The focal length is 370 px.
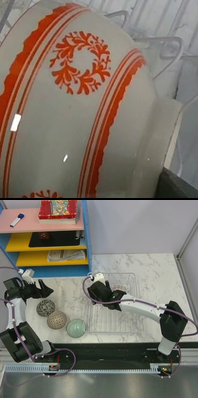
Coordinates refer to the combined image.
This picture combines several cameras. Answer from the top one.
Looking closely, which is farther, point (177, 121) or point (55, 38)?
point (177, 121)

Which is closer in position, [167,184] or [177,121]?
[167,184]

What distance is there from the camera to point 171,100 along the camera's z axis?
150mm

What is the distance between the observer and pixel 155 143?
0.139 metres

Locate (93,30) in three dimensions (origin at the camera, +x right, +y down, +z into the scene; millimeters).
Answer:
(-2, -24, 132)

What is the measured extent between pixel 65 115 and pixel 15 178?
26 millimetres

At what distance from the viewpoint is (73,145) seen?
0.123 m

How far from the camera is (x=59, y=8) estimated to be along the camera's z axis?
0.444 ft

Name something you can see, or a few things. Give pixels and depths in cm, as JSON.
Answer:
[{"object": "orange-red bowl", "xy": [67, 114], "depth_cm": 12.2}]

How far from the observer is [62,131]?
12.1 cm

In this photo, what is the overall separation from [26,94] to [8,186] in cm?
3.1

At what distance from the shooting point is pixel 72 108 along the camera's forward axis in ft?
0.401

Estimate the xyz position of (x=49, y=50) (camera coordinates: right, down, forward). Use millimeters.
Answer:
(-16, -16, 122)

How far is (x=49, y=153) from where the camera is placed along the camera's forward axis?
12.0 cm

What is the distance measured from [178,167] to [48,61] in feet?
0.648

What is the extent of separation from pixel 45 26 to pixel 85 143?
0.042m

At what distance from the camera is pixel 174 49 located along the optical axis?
0.302 m
